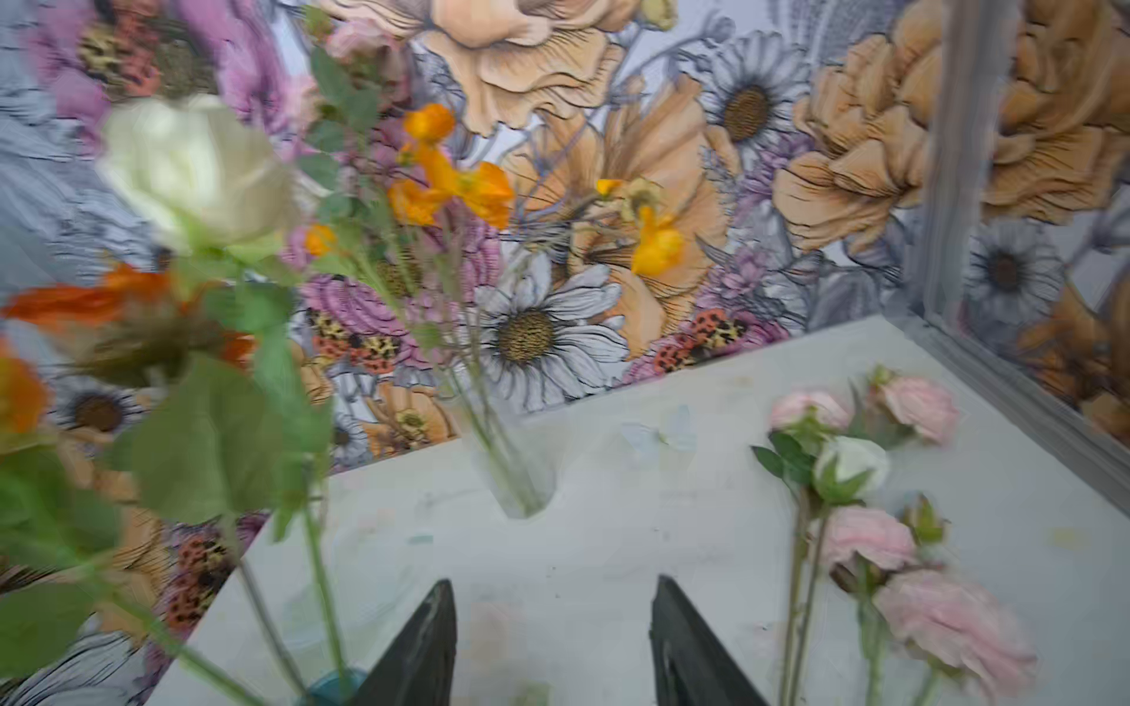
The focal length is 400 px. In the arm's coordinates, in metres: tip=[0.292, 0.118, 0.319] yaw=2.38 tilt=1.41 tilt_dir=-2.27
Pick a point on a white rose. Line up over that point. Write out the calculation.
White rose: pixel (198, 170)
Going straight down, the gripper lands: below the image
Error right in the image ≈ -0.125 m
Error up in the image ≈ 0.140 m
Image right, in the arm's axes = (cos(yaw), sin(yaw)) = (cos(2.38), sin(2.38)) = (-0.724, 0.690)
Image up, in the arm's axes = (-sin(yaw), cos(yaw)) = (-0.690, -0.724)
Move = error right × image right + error up × image up = -0.125 × (-0.724, 0.690) + 0.140 × (-0.690, -0.724) = (-0.006, -0.188) m
Goal = tip + move = (0.292, 0.118) + (-0.006, -0.188) = (0.286, -0.070) m
Length of the move = √((-0.006)² + (-0.188)²) = 0.188 m
Lined up already (within 0.02 m)? 0.188 ≥ 0.02, so no
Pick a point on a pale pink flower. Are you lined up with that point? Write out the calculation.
Pale pink flower: pixel (939, 611)
Going straight down, the gripper lands: below the image
Error right in the image ≈ 0.174 m
Error up in the image ≈ 0.080 m
Image right, in the arm's axes = (cos(yaw), sin(yaw)) = (cos(2.38), sin(2.38)) = (-0.724, 0.690)
Image up, in the arm's axes = (-sin(yaw), cos(yaw)) = (-0.690, -0.724)
Move = error right × image right + error up × image up = 0.174 × (-0.724, 0.690) + 0.080 × (-0.690, -0.724) = (-0.181, 0.062) m
Goal = tip + move = (0.292, 0.118) + (-0.181, 0.062) = (0.111, 0.180) m
Length of the move = √((-0.181)² + 0.062²) = 0.191 m
Lined up (within 0.02 m)? 0.191 ≥ 0.02, so no
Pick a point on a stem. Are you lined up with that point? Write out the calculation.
Stem: pixel (798, 670)
Going straight down, the gripper lands: below the image
Error right in the image ≈ 0.082 m
Error up in the image ≈ 0.075 m
Image right, in the arm's axes = (cos(yaw), sin(yaw)) = (cos(2.38), sin(2.38)) = (-0.724, 0.690)
Image up, in the arm's axes = (-sin(yaw), cos(yaw)) = (-0.690, -0.724)
Move = error right × image right + error up × image up = 0.082 × (-0.724, 0.690) + 0.075 × (-0.690, -0.724) = (-0.111, 0.002) m
Goal = tip + move = (0.292, 0.118) + (-0.111, 0.002) = (0.181, 0.120) m
Length of the move = √((-0.111)² + 0.002²) = 0.111 m
Lined up (within 0.02 m)? 0.111 ≥ 0.02, so no
